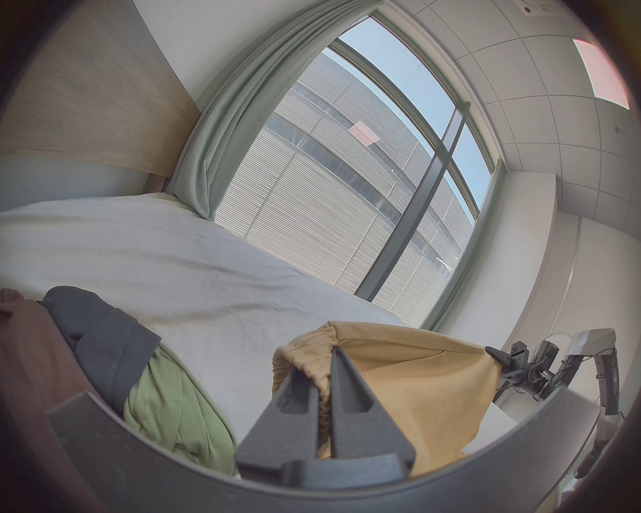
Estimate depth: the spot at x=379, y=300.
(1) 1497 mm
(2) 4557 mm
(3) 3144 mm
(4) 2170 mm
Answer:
1
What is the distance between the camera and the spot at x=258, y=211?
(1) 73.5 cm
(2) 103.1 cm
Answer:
2
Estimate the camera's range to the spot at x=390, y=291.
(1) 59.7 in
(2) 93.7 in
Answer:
1
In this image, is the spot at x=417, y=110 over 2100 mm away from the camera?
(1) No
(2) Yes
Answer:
1
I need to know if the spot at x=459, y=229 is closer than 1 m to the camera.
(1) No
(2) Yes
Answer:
1
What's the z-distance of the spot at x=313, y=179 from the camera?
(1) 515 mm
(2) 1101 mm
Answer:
2
